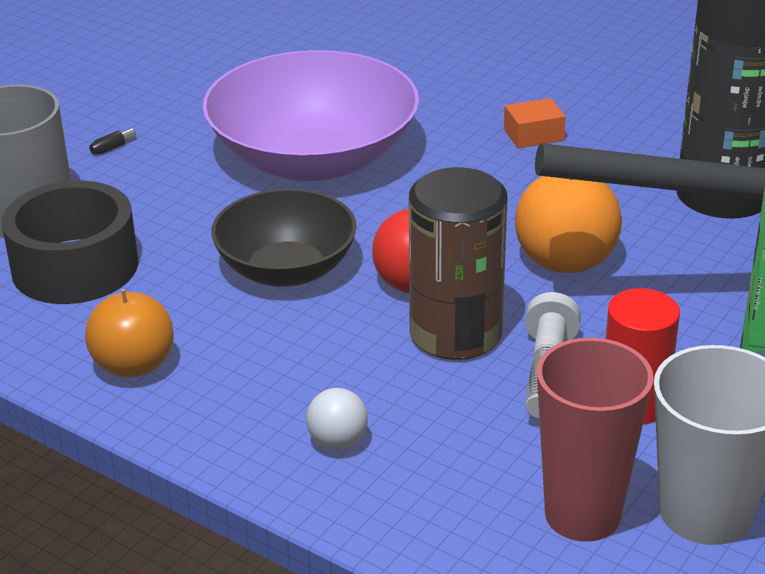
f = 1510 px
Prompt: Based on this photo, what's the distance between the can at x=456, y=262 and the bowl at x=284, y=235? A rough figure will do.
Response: about 8 in

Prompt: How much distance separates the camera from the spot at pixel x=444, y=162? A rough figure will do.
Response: about 50 in

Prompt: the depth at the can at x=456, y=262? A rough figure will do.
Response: about 40 in

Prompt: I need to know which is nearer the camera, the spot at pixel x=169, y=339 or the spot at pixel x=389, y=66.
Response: the spot at pixel x=169, y=339

